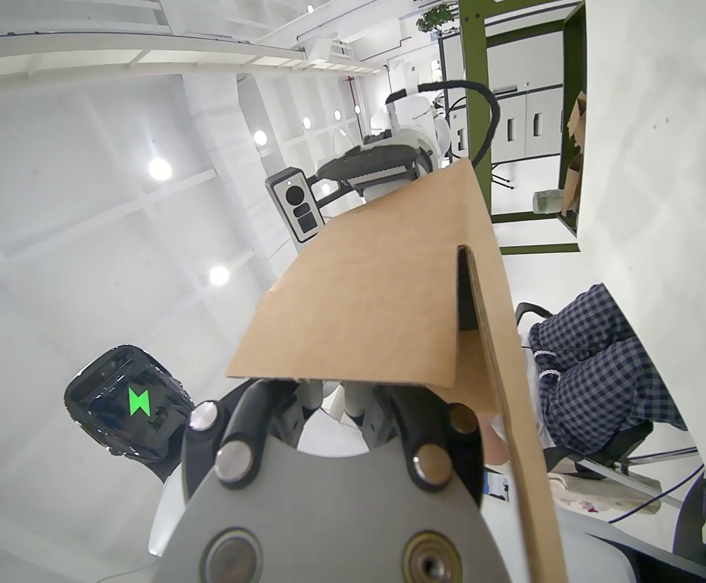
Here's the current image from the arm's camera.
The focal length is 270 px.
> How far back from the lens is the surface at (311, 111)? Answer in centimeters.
508
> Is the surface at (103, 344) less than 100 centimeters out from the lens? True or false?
False
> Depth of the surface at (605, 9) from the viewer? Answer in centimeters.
26
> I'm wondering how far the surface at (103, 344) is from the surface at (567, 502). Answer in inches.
171
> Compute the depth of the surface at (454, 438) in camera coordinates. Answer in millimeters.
64
